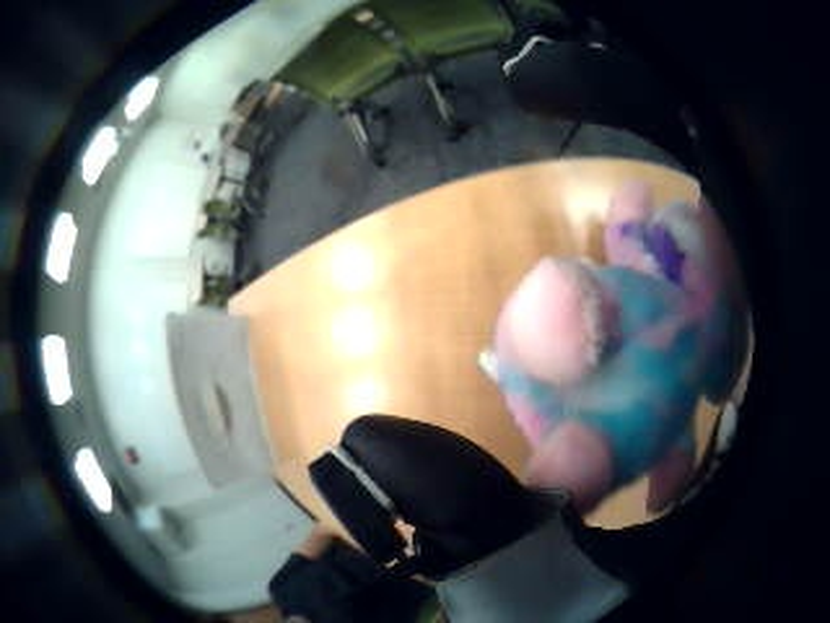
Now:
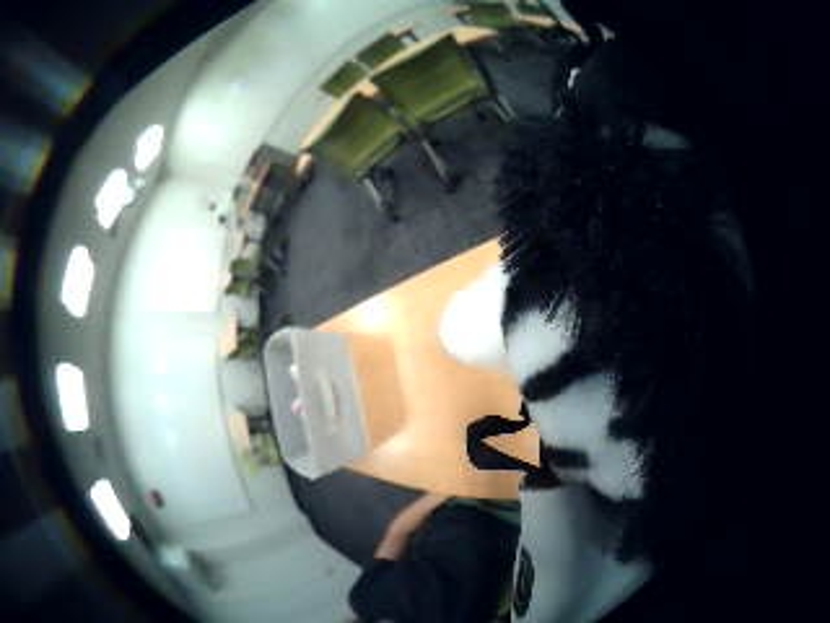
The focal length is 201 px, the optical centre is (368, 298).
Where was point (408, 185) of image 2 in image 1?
[404, 128]
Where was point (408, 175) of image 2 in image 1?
[406, 116]
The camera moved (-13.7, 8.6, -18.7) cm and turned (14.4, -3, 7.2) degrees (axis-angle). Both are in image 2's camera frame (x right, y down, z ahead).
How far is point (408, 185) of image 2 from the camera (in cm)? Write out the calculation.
Match in image 1: (404, 128)
Lens distortion: too large to triangulate
Depth ≈ 129.1 cm
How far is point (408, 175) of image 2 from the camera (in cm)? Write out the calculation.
Match in image 1: (406, 116)
Lens distortion: too large to triangulate
Depth ≈ 129.7 cm
